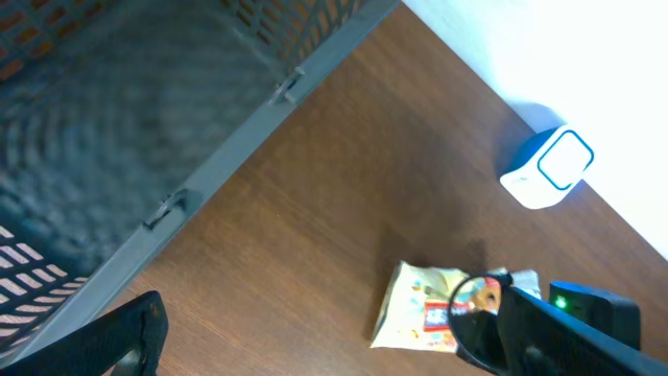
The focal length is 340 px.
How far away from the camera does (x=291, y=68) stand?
1.546 ft

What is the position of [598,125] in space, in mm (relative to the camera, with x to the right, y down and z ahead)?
(440, -105, 560)

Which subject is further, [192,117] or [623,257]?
[623,257]

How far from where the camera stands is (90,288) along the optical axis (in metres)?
0.162

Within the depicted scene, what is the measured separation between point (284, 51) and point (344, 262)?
0.310 metres

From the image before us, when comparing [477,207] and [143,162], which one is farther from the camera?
[477,207]

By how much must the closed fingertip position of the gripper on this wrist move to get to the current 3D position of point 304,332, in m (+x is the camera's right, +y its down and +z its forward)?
(-0.042, 0.164, 0.371)

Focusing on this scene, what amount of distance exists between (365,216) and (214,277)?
230 mm

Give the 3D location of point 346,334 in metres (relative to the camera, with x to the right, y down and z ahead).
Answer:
(0.015, 0.208, 0.483)

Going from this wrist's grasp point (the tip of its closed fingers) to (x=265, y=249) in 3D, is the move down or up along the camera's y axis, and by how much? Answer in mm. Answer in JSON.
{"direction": "down", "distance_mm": 49}

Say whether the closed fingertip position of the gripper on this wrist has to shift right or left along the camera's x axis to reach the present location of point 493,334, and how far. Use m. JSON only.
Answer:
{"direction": "right", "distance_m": 0.186}

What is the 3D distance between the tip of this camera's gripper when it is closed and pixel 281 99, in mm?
147

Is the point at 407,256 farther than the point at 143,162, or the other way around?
the point at 407,256

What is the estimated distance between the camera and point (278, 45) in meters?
0.463

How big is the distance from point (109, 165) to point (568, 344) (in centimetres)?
46.3

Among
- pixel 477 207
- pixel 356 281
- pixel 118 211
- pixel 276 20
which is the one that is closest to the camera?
pixel 118 211

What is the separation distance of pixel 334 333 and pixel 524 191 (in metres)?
0.395

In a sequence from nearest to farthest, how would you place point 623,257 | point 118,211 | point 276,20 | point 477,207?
point 118,211, point 276,20, point 477,207, point 623,257

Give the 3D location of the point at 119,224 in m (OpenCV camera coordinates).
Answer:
(-0.253, 0.041, 0.395)

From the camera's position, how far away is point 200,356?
42.4 cm

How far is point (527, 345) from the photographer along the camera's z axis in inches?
3.19

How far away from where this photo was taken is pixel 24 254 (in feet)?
1.156

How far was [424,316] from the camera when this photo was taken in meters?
0.496

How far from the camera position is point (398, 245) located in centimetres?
52.6

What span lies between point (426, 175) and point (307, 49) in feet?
0.899

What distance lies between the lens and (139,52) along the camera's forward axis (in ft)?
1.409

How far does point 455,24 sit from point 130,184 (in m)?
0.557
